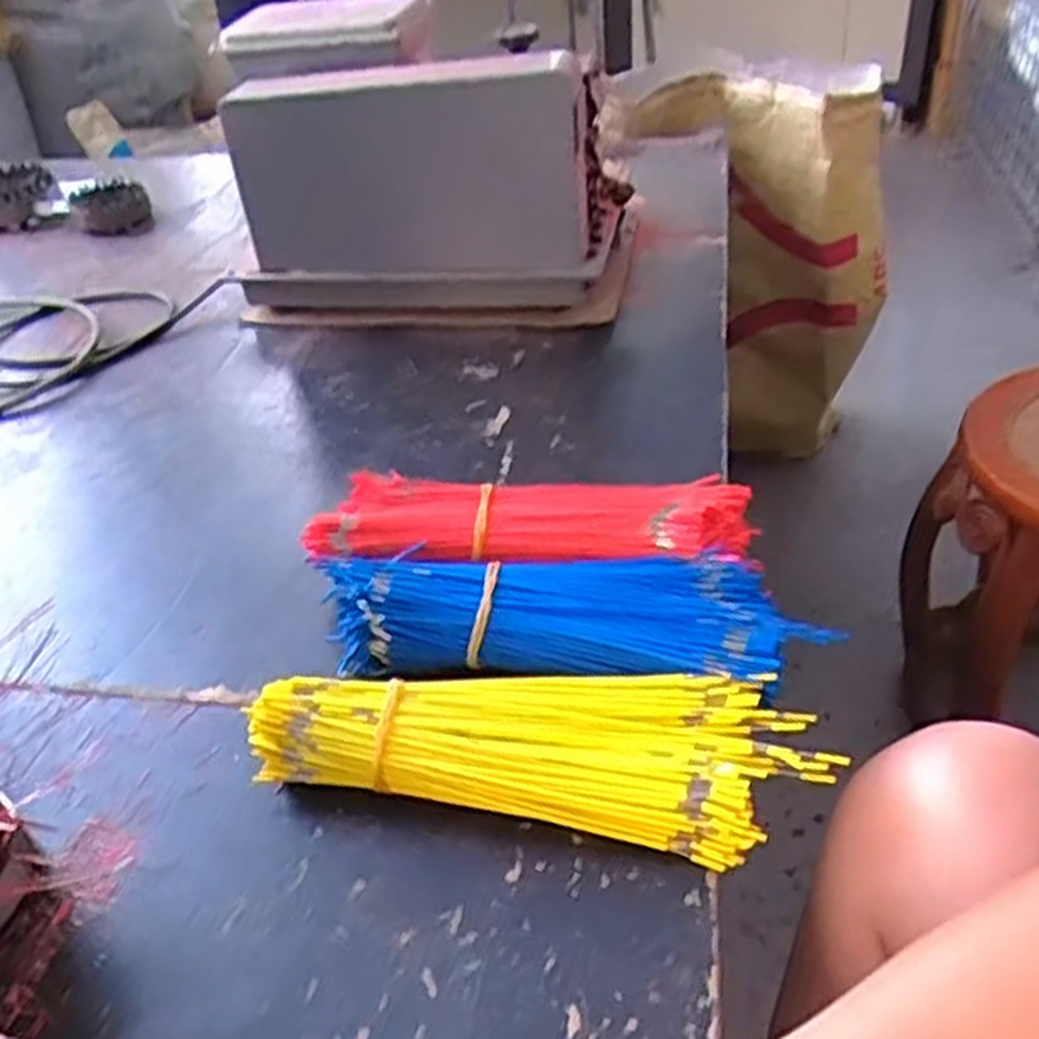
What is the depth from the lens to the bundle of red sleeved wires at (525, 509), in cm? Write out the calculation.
Edge pixels: (309, 521), (748, 521)
Actual span across the line of sight: about 27.1 cm
Span in the image = 748 - 309 = 439 px
Focal length: about 980 px
Depth = focal length * actual span / span in the image = 980 * 27.1 / 439 = 60.5 cm
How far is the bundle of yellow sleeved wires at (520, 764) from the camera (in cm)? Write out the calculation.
Edge pixels: (297, 677), (836, 782)
Actual span across the line of sight: about 27.0 cm
Span in the image = sqrt((836 - 297)^2 + (782 - 677)^2) = 549 px
Depth = focal length * actual span / span in the image = 980 * 27.0 / 549 = 48.2 cm
